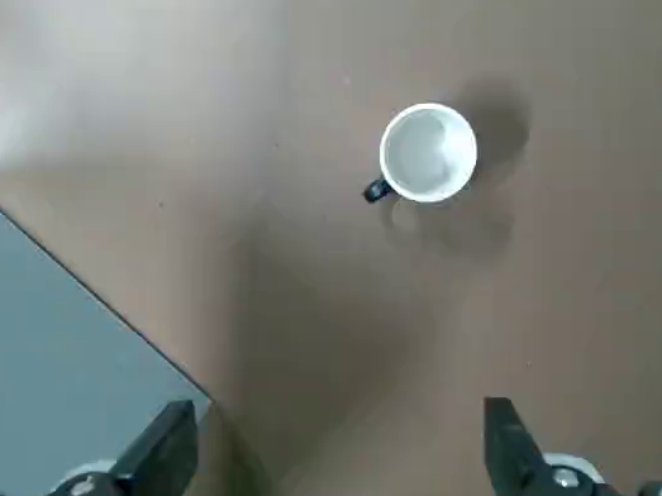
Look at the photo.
planar fingertip move to the black handle - Right: 0.02 m; up: 0.06 m
up/down move to align with the white mug (tool frame) - Up: 0.10 m
the white mug side relative to gripper (left/right) - Right
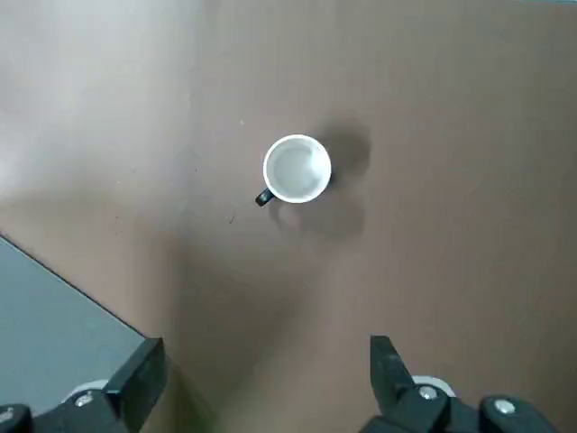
planar fingertip move to the white mug - Right: 0.02 m; up: 0.10 m
up/down move to align with the black handle (tool frame) - Up: 0.04 m
the black handle side relative to gripper (left/right) - Left
